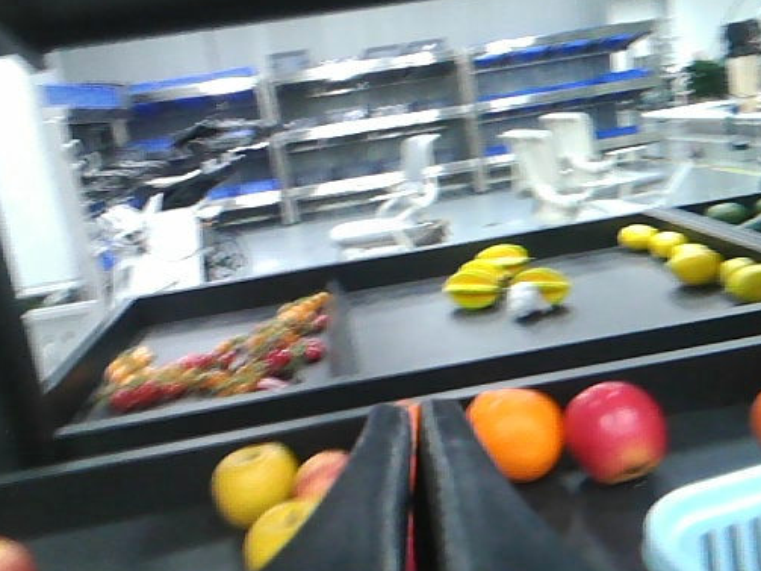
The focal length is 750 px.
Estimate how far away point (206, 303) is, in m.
1.557
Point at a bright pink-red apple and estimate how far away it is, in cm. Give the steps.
Pixel: (616, 432)
Edges: (565, 433), (666, 433)
Apparent span = 666 - 565 = 101 px
True span: about 9.4 cm
Depth = focal length * true span / apparent span = 750 * 9.4 / 101 = 69.8 cm
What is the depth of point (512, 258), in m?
1.487
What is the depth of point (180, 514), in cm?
79.0
